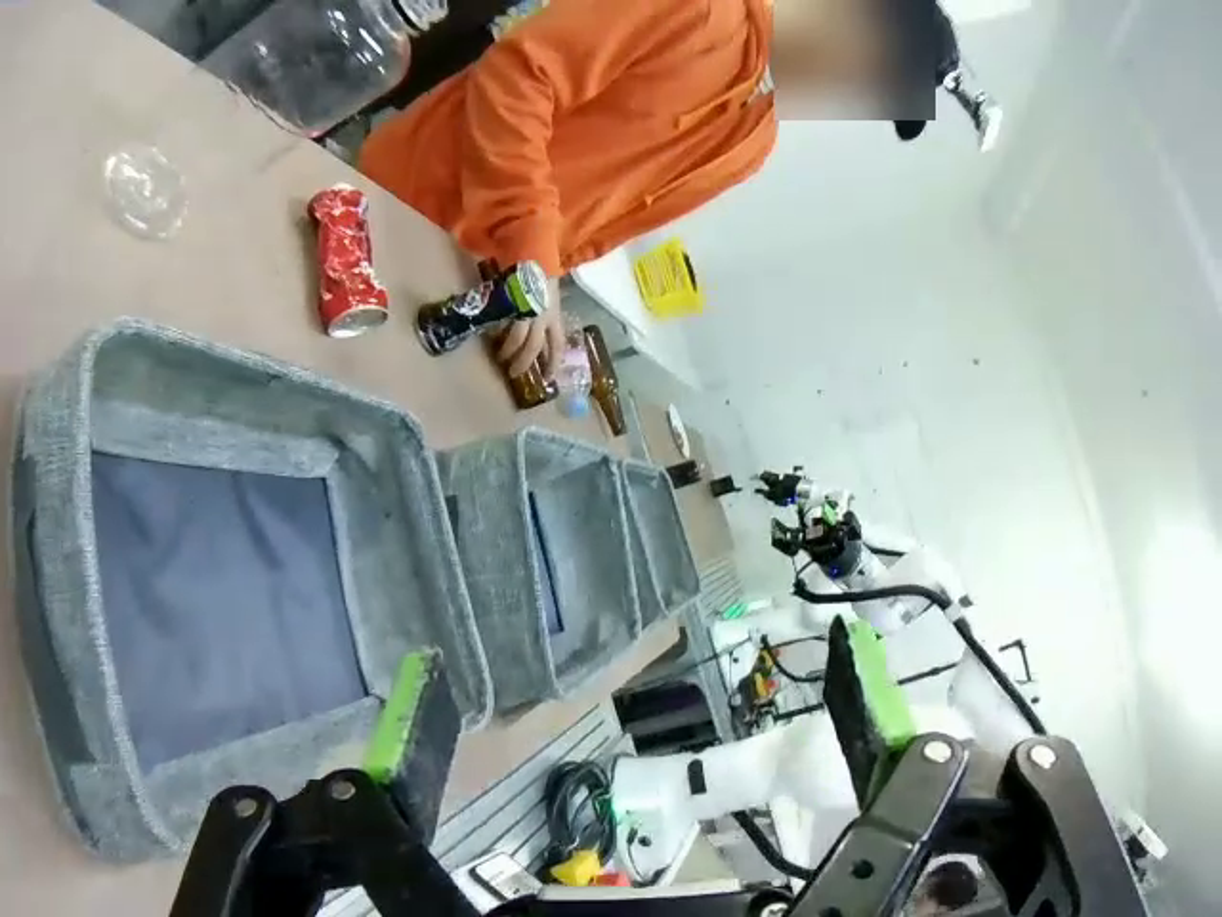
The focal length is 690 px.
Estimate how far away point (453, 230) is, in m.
0.879
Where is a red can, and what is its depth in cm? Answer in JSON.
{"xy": [354, 300], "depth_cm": 50.3}
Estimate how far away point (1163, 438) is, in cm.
222.4
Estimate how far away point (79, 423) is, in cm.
20.9
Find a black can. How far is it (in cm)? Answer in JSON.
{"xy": [510, 297], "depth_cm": 64.3}
